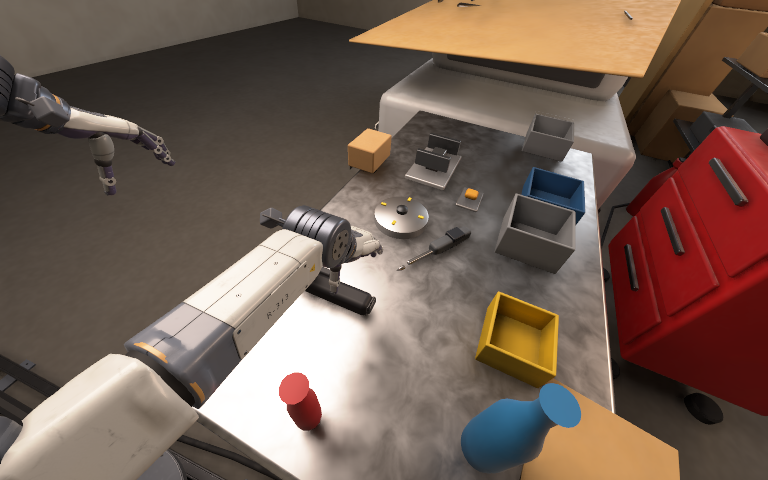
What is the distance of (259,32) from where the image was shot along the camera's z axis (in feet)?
19.180

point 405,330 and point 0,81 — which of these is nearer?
point 0,81

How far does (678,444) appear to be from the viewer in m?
1.304

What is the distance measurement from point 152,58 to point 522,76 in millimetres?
5307

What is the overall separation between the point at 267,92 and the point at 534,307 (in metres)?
4.182

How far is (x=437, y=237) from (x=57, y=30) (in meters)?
5.801

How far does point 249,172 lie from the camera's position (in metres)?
2.526

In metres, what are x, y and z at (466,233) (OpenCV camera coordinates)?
(0.256, -0.020, 0.890)

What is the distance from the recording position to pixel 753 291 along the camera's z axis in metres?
0.900

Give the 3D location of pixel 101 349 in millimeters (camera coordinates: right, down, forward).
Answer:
(-1405, 544, 1428)

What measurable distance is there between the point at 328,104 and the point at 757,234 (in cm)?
371.5

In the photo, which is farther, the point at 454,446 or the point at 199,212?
the point at 199,212

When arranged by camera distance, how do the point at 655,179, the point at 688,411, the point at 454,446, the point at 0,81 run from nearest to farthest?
the point at 0,81 < the point at 454,446 < the point at 688,411 < the point at 655,179

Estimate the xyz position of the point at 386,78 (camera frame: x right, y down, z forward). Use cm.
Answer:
(3.9, -249.1, 443.0)

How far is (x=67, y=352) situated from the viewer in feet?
4.621

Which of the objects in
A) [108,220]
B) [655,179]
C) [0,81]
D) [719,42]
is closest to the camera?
[0,81]

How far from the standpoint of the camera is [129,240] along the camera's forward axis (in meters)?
1.915

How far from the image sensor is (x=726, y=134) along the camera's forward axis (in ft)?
4.001

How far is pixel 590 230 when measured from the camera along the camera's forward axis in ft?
3.236

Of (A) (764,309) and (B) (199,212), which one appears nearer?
(A) (764,309)

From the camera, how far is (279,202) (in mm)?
2276

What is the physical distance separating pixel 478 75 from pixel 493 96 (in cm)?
42.4

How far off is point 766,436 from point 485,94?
7.691ft
